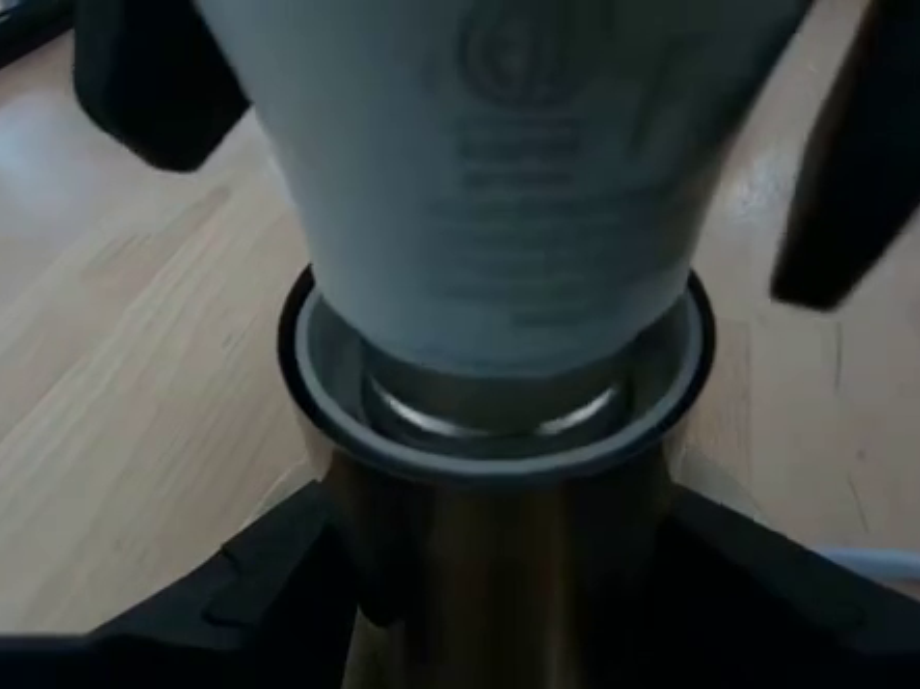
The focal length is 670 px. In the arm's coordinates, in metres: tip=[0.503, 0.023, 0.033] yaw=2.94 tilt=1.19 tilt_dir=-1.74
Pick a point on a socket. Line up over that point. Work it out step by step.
Socket: pixel (495, 517)
Spot straight below the gripper: (491, 583)
Gap right in the picture ≈ -0.001 m
Gap up in the picture ≈ -0.031 m, after correcting for the viewing angle (in raw pixels, the point is above the landing spot)
Picture right, in the arm's axes = (cos(yaw), sin(yaw)) = (cos(2.94), sin(2.94)) = (-0.980, 0.200)
Picture up, in the arm's axes = (-sin(yaw), cos(yaw)) = (-0.200, -0.980)
Move = gap right · picture right + gap up · picture up = -0.001 · (-0.980, 0.200) + (-0.031) · (-0.200, -0.980) = (0.007, 0.030) m
New position = tip + move = (0.503, 0.023) + (0.007, 0.030) = (0.510, 0.053) m
Length of the move = √(0.007² + 0.030²) = 0.031 m
Lined up to begin with (within 0.02 m)? 0.031 ≥ 0.02, so no
